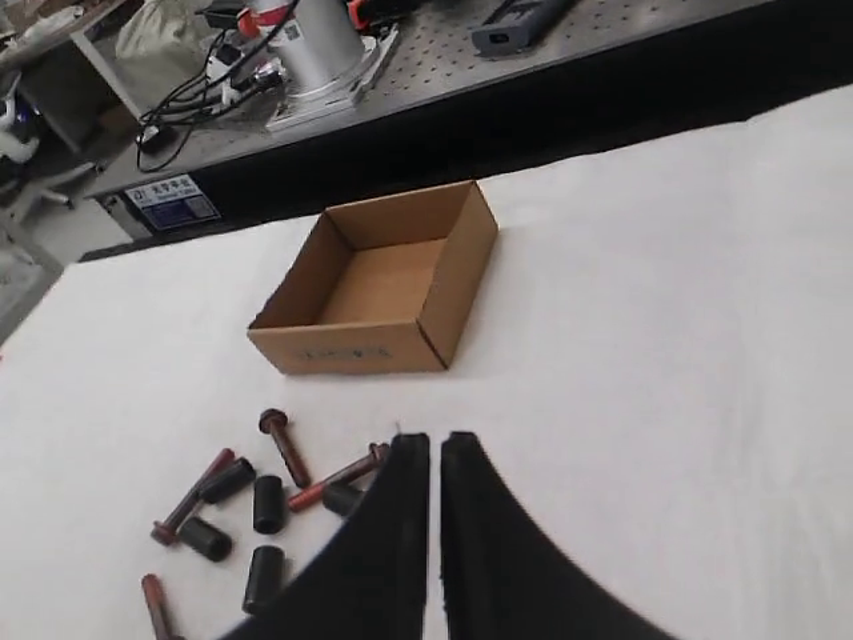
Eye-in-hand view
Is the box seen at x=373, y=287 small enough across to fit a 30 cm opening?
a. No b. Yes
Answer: b.
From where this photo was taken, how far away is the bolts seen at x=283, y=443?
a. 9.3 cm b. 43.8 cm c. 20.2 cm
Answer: b.
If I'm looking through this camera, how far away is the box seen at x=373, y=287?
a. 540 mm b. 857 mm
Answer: a.
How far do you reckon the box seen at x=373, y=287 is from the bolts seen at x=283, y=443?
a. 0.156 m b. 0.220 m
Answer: a.
